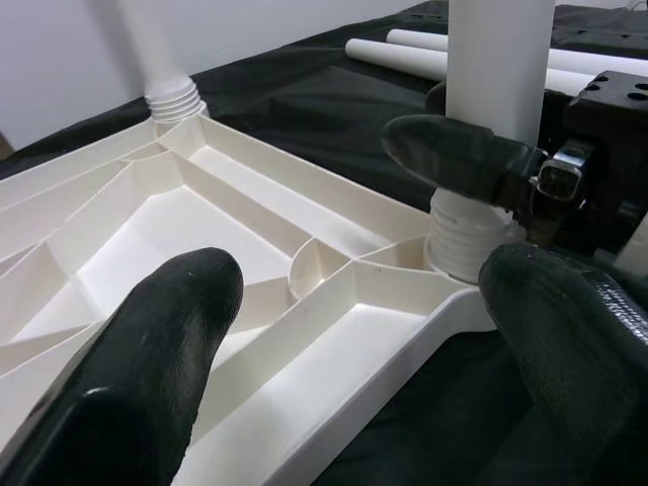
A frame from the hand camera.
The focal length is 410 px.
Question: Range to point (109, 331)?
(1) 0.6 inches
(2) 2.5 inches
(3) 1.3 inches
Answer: (2)

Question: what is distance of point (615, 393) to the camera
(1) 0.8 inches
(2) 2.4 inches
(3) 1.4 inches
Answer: (2)

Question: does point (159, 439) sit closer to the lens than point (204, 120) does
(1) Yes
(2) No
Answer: (1)

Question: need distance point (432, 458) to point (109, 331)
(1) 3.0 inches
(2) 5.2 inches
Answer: (2)

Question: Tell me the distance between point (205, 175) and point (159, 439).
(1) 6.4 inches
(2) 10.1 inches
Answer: (2)

